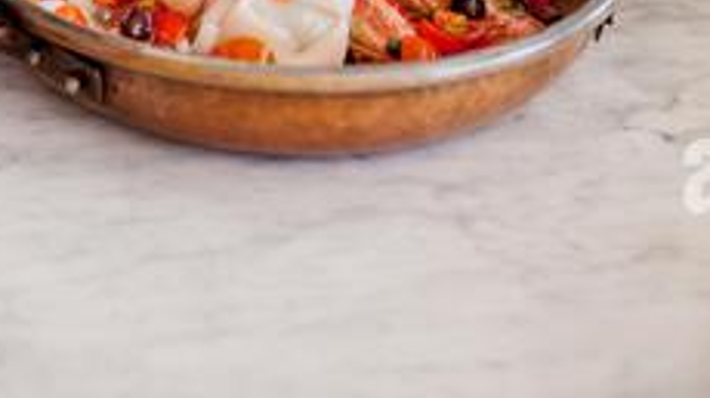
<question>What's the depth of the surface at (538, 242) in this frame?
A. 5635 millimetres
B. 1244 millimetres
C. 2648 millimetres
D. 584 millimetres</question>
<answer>B. 1244 millimetres</answer>
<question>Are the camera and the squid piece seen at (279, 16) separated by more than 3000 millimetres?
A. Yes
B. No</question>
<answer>B. No</answer>
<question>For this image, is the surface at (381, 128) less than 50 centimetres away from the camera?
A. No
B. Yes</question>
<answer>A. No</answer>
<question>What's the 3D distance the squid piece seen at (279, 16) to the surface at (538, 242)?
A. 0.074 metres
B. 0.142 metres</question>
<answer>B. 0.142 metres</answer>
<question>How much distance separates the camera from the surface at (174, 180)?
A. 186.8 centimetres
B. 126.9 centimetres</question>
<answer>B. 126.9 centimetres</answer>
